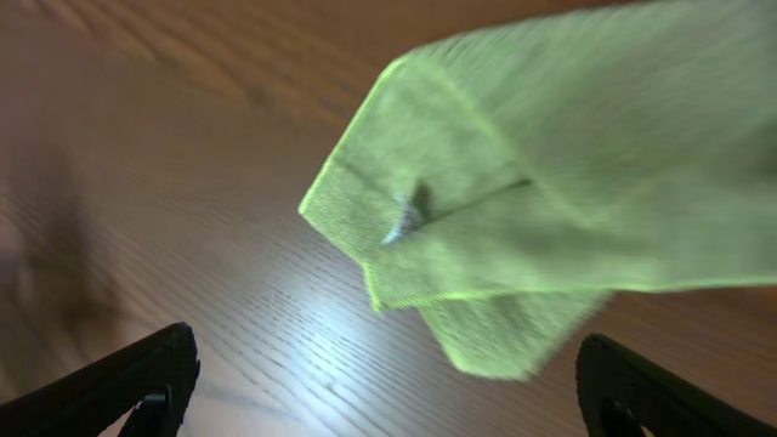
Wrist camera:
- Going 60 millimeters along the direction the fingers point: short of the green cloth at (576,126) still? Yes or no?
- Yes.
- Compute the lateral displacement of the green cloth from the center of the fingertips. Give it in mm. No need to be exact.
- Right by 102 millimeters.
